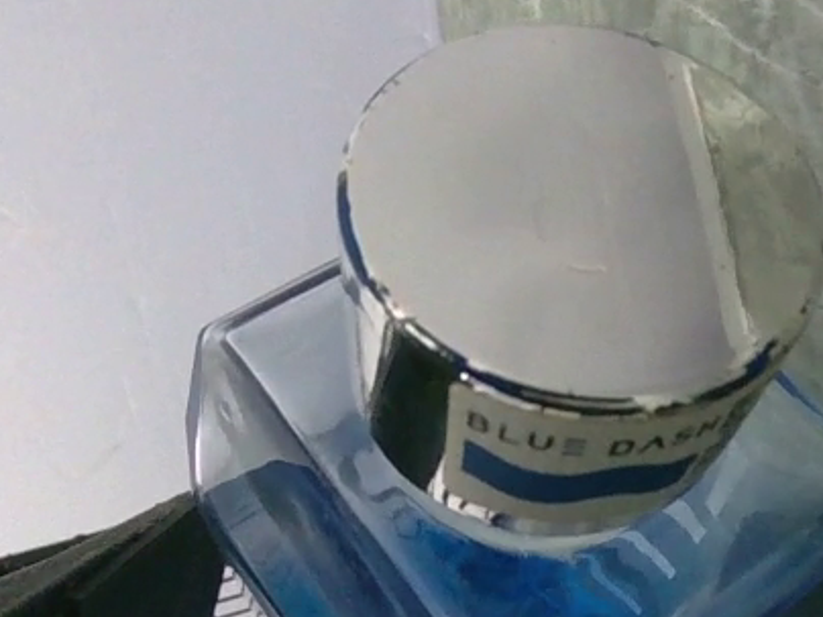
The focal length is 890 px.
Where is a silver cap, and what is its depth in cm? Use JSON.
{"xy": [583, 210], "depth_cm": 7.3}
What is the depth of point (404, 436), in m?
0.080
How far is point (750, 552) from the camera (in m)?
0.098
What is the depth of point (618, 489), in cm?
7.8
